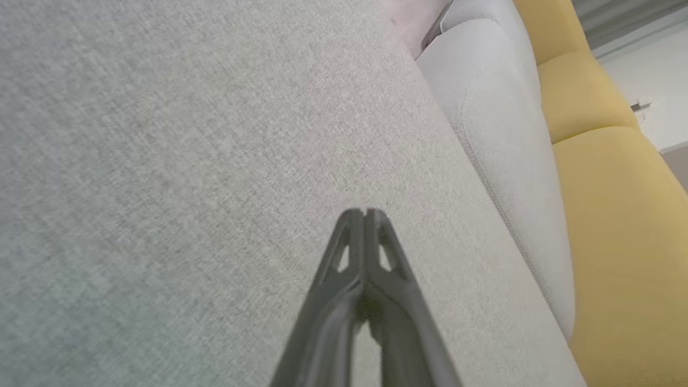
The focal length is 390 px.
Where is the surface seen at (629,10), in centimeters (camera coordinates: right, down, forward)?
(224.8, -144.1, 289.5)

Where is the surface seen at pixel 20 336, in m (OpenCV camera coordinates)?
(-0.080, 0.035, 0.097)

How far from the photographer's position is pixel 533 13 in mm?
2428

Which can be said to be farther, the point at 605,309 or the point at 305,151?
the point at 605,309

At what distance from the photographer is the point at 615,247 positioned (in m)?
0.957

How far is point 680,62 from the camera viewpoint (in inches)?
84.29

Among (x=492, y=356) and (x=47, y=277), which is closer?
(x=47, y=277)

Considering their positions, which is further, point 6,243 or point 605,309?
point 605,309

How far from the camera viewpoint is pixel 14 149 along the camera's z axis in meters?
0.106

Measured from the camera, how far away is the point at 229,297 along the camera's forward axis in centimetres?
13.8

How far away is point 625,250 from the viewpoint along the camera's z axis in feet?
3.072

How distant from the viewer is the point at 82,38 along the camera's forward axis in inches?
4.98

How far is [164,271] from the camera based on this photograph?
0.411ft

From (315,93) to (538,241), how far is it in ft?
2.046

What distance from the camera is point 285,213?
6.61 inches

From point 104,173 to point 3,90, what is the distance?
33 millimetres

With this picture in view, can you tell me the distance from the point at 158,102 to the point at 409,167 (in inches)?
6.68

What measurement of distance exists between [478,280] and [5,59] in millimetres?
290

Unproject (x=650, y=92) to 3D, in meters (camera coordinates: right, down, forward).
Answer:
(1.719, -0.567, 2.071)

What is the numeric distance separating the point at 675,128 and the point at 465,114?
171.0 cm

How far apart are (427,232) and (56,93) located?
20.4cm

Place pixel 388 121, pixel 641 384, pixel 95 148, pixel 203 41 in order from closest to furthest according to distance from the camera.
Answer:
pixel 95 148
pixel 203 41
pixel 388 121
pixel 641 384

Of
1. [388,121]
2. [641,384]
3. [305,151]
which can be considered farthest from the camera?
[641,384]
